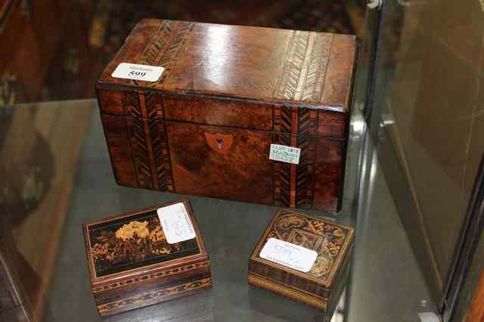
**In this photo, does the handwritten label @ (289, 255) lie less than 30 cm from the point the shot was taken from? (yes/no)**
No

**Find the distance between the small wooden trinket box @ (146, 257) and the camera.**
74.4 cm

**Along the viewing direction, how far away is the spot at (10, 144)?**
97.0 cm

**The small square inlaid box @ (314, 243) to the small wooden trinket box @ (146, 257), how far?**
13.7 cm

**How far is the tunbridge ware box @ (230, 113) from where the picture was taken?**
79.4 cm

**Please determine how far apart the tunbridge ware box @ (230, 113) and the spot at (10, 144) are.**
29.2 cm

